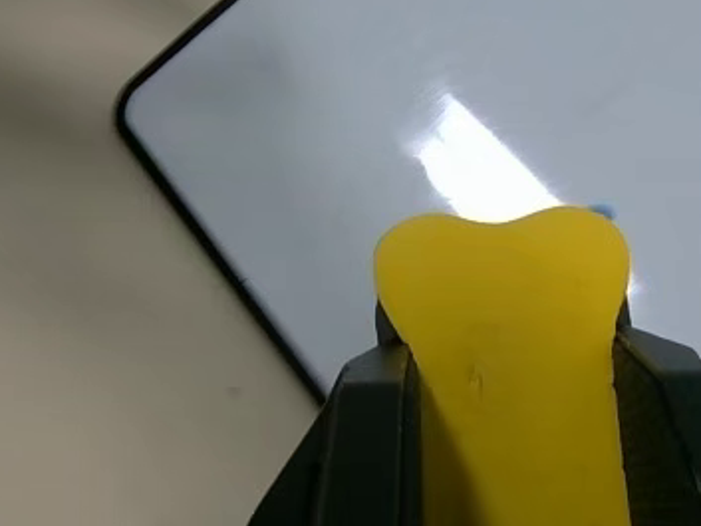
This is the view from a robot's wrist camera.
- the depth at point 132,143? No need to be exact. Spell it out.
- twenty-four centimetres
- the depth at point 427,290? No need to be exact. Spell it out.
- ten centimetres
- the depth at point 618,358? No need to be exact. Spell it out.
- nine centimetres
- the depth at point 336,521? No need to be exact. Spell it out.
- seven centimetres
